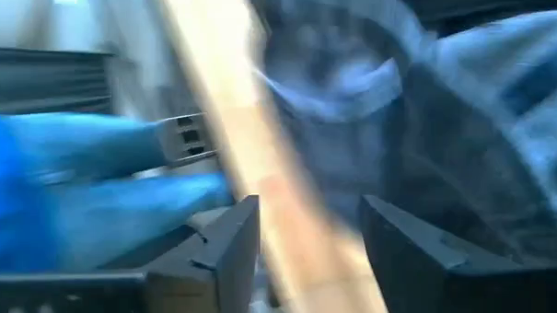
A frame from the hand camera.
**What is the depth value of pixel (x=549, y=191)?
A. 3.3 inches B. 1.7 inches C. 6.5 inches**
C

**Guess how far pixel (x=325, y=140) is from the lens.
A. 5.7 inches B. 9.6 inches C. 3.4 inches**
B

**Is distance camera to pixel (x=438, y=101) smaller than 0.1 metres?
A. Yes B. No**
B

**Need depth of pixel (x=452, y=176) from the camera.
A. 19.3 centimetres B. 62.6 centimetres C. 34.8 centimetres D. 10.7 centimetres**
A

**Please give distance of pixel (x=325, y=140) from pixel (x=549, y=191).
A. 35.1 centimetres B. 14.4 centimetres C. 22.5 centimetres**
B

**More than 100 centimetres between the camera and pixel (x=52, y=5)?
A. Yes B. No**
A

